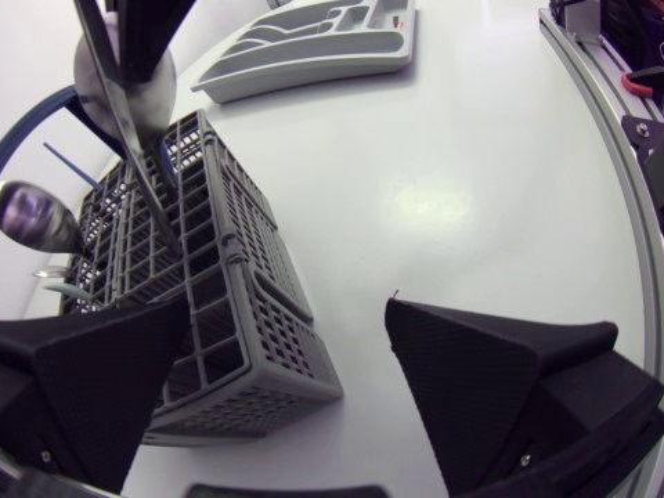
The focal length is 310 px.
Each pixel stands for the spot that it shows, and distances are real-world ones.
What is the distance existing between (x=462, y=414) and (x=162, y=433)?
12.7cm

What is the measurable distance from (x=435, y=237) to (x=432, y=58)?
27.6 cm

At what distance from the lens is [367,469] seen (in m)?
0.16

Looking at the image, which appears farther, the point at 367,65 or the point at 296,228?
the point at 367,65

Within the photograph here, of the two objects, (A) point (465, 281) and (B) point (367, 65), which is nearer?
(A) point (465, 281)

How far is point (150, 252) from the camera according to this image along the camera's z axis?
0.15 metres

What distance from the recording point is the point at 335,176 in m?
0.30

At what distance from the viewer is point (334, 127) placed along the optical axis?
1.105ft

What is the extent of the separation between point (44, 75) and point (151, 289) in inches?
27.48

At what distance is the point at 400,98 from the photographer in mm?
326

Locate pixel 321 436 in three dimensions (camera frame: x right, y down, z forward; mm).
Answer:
(-3, 126, 184)

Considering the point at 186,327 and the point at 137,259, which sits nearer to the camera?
the point at 186,327

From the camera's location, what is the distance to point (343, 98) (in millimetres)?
360

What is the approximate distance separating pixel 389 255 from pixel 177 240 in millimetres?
154

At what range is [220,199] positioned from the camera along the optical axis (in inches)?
5.91

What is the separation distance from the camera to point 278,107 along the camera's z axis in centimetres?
40.2

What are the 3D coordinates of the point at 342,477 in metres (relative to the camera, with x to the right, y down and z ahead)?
(0.013, 0.148, 0.164)
